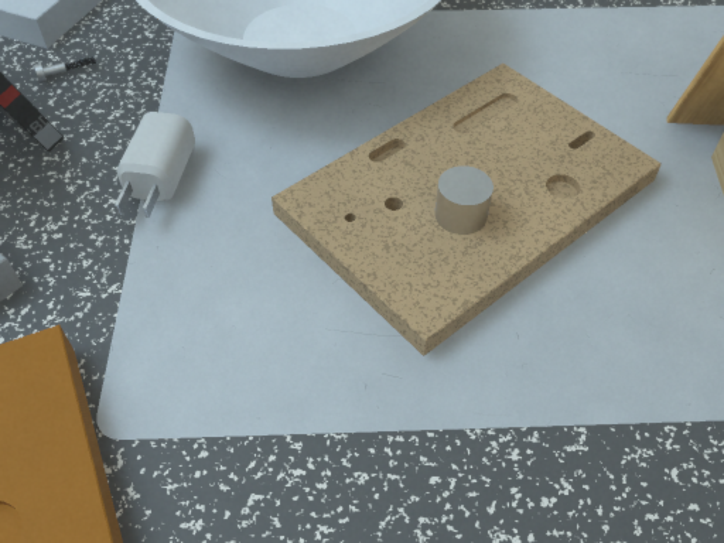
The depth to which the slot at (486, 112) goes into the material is 0.3 cm.
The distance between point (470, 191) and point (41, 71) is 24.3 cm.
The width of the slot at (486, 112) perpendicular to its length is 1.0 cm.
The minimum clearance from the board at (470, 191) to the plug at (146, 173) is 4.6 cm.
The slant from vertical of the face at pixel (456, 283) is 90 degrees.
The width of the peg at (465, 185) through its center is 2.3 cm.
